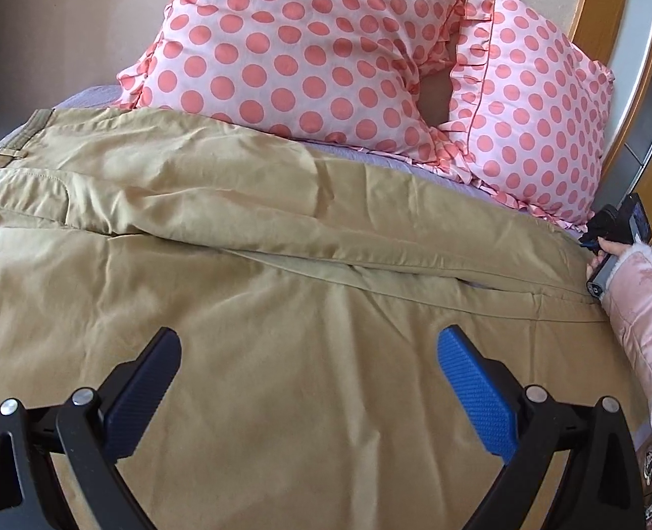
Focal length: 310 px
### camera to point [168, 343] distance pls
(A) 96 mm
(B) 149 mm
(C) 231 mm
A

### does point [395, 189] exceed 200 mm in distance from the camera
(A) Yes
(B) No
A

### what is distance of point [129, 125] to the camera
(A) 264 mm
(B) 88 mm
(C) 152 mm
A

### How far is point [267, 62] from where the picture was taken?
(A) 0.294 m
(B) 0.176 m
A

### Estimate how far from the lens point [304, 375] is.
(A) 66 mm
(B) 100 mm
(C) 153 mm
C

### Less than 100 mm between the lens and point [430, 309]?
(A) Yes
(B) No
B

